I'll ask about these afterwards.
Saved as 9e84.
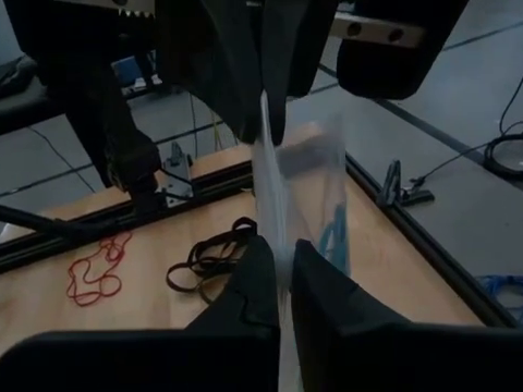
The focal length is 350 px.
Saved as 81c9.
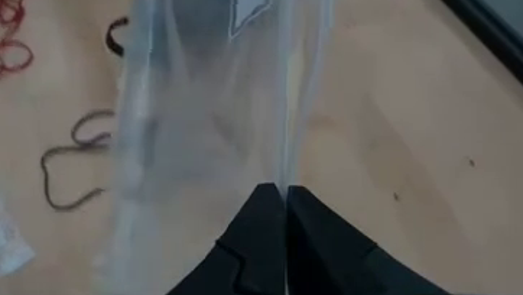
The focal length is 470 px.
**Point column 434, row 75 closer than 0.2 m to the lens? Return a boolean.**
false

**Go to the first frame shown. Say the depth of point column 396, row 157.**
About 1.91 m.

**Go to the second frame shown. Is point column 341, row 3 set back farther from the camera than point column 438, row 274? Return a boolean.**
true

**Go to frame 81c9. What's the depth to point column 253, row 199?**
0.10 m or so.

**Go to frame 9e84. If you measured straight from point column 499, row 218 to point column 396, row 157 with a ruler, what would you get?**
Close to 0.60 m.

